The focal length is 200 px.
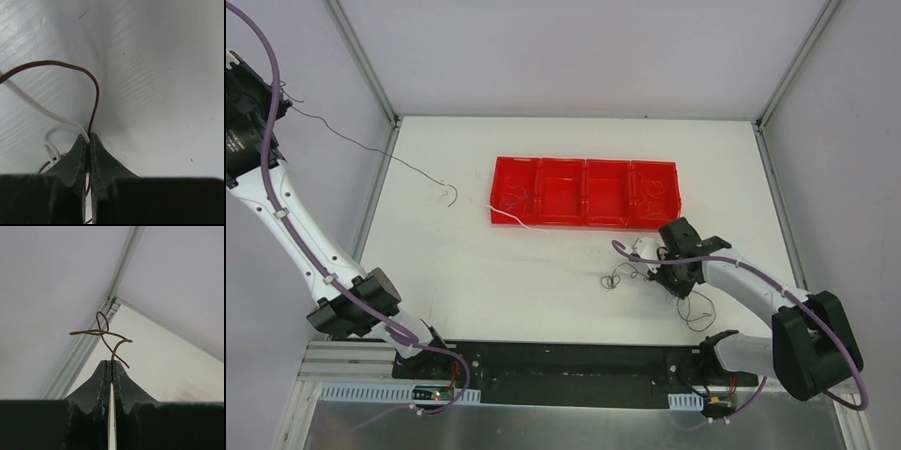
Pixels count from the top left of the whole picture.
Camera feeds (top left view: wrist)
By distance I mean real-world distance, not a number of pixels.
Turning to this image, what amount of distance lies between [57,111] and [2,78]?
40 mm

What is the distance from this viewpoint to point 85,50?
0.361ft

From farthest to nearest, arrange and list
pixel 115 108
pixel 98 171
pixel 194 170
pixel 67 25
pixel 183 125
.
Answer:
pixel 194 170 → pixel 183 125 → pixel 115 108 → pixel 67 25 → pixel 98 171

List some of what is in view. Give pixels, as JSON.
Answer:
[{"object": "brown cable", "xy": [46, 62]}, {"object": "white cable", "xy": [32, 101]}]

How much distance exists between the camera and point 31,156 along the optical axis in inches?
6.02

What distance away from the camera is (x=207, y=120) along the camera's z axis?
0.530 feet

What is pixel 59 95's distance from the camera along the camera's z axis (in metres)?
0.124

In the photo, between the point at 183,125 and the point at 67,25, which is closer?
the point at 67,25

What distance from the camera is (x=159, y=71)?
12.7 cm

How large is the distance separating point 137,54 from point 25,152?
109 mm

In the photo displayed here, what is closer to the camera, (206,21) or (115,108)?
(206,21)

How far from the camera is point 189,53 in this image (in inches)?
4.86

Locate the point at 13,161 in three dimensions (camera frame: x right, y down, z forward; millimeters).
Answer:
(-81, 40, 153)

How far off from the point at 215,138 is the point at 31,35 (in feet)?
0.529

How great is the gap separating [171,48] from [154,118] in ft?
0.169

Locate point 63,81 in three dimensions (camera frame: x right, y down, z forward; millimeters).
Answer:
(-30, -19, 119)

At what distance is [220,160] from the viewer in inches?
7.78

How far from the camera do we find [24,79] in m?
0.113
